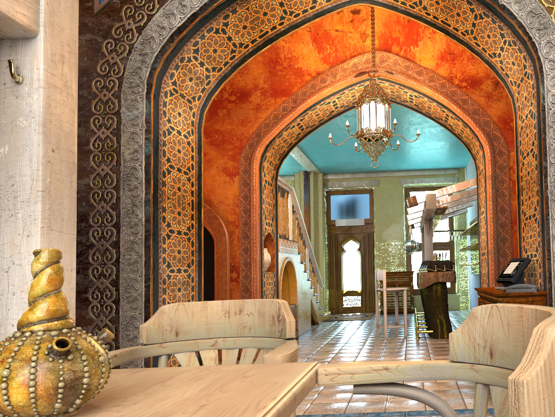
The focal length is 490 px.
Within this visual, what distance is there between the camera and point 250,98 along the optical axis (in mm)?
8297

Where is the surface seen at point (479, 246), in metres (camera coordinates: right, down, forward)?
(3.45, 0.63, 7.98)

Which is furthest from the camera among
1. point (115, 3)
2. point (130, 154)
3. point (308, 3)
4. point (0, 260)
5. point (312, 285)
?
point (312, 285)

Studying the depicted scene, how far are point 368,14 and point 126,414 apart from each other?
733 centimetres

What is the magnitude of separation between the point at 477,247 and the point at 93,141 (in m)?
9.15

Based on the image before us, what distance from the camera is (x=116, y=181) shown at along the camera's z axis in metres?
5.05

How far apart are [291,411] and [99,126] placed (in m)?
4.53

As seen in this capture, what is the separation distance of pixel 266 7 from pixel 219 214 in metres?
3.60

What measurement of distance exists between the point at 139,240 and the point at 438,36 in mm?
5272

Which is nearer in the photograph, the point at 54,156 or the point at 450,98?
the point at 54,156

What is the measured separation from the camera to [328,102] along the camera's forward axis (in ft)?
27.2

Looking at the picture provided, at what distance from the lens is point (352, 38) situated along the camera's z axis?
25.3ft

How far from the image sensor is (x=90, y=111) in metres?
5.20

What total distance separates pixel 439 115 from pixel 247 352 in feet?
22.7

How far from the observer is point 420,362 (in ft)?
4.31

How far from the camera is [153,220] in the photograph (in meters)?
4.96

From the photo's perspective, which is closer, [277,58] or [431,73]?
[431,73]

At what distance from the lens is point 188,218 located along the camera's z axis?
18.6 feet

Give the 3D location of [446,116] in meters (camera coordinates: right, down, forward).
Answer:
(2.74, -1.55, 7.93)

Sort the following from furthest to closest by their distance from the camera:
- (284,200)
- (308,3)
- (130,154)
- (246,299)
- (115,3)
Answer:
(284,200), (308,3), (115,3), (130,154), (246,299)

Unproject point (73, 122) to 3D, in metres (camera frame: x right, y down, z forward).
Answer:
(-1.04, -0.43, 2.97)

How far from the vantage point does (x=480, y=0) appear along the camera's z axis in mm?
4471

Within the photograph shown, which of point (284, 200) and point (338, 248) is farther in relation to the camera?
point (338, 248)
